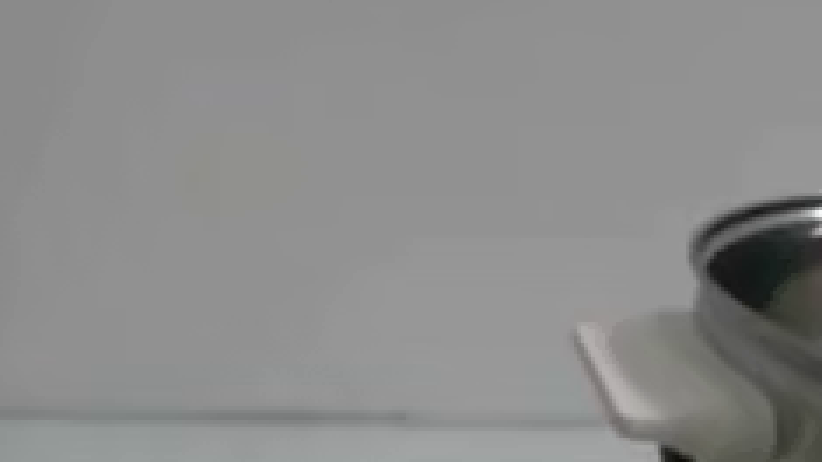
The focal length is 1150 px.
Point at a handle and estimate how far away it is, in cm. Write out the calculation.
Pixel: (680, 404)
Endpoints: (596, 386), (753, 386)
Apparent size = 753 - 596 = 157 px
Actual size ≈ 4.6 cm
Distance = focal length · actual size / apparent size = 1150 · 4.6 / 157 = 33.7 cm
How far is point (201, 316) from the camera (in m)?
0.750
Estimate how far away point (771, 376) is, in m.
0.323
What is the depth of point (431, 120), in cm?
72.0
